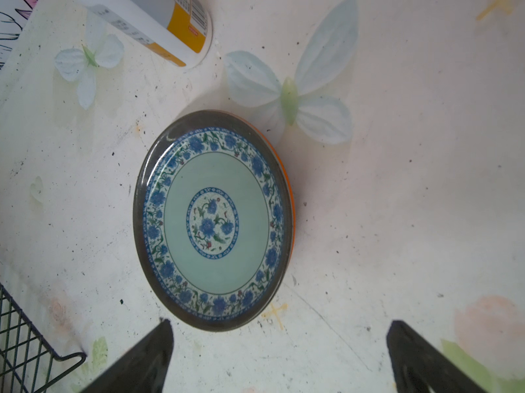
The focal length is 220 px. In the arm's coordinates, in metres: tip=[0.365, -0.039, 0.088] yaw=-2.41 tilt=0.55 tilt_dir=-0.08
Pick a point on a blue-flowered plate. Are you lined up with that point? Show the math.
Blue-flowered plate: at (214, 221)
Going straight down, the gripper lands at: (318, 271)
Error right in the picture ≈ -0.081 m
Error up in the picture ≈ 0.034 m
Picture right, in the arm's axes = (cos(yaw), sin(yaw)) = (cos(-2.41), sin(-2.41)) = (-0.744, -0.668)
Picture up, in the arm's axes = (-sin(yaw), cos(yaw)) = (0.668, -0.744)
Move = error right × picture right + error up × picture up = -0.081 × (-0.744, -0.668) + 0.034 × (0.668, -0.744) = (0.083, 0.029) m
Goal = tip + move = (0.365, -0.039) + (0.083, 0.029) = (0.448, -0.010) m
Distance to move = √(0.083² + 0.029²) = 0.088 m
Lined up (within 0.02 m)? 0.088 ≥ 0.02, so no
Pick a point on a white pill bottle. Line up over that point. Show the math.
White pill bottle: at (162, 27)
Going straight down, the gripper lands at: (318, 271)
Error right in the picture ≈ -0.098 m
Error up in the picture ≈ 0.160 m
Picture right, in the arm's axes = (cos(yaw), sin(yaw)) = (cos(-2.41), sin(-2.41)) = (-0.744, -0.668)
Picture up, in the arm's axes = (-sin(yaw), cos(yaw)) = (0.668, -0.744)
Move = error right × picture right + error up × picture up = -0.098 × (-0.744, -0.668) + 0.160 × (0.668, -0.744) = (0.180, -0.054) m
Goal = tip + move = (0.365, -0.039) + (0.180, -0.054) = (0.545, -0.093) m
Distance to move = √(0.180² + (-0.054)²) = 0.188 m
Lined up before the move (within 0.02 m)? 0.188 ≥ 0.02, so no
